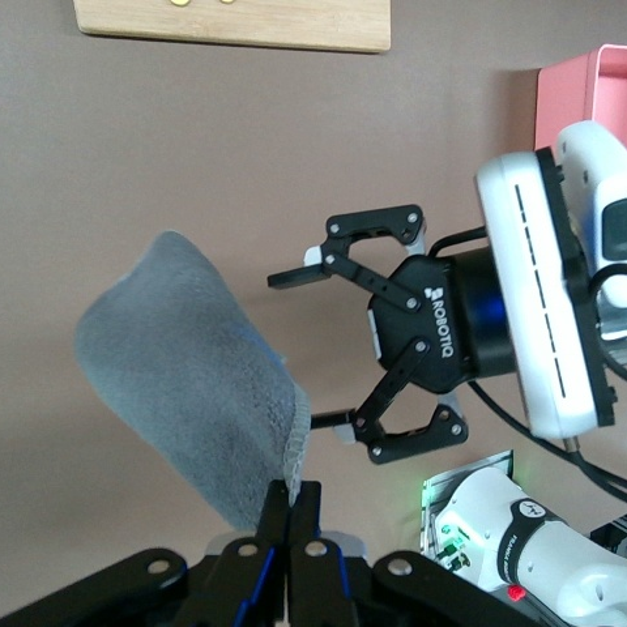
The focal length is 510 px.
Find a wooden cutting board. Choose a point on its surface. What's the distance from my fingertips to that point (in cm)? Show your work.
Where the fingertips would meet: at (293, 510), depth ≈ 16.4 cm
Wooden cutting board: at (319, 25), depth ≈ 55.6 cm
Ahead = object depth - fingertip depth = 55.6 - 16.4 = 39.2 cm
Right of the fingertips ≈ 0.4 cm
Down from the fingertips ≈ -38.7 cm
Straight-line distance = sqrt(ahead^2 + right^2 + down^2) = sqrt(39.2^2 + 0.4^2 + (-38.7)^2) = 55.1 cm
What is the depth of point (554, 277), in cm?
24.2
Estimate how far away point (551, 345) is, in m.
0.245
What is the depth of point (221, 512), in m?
0.162
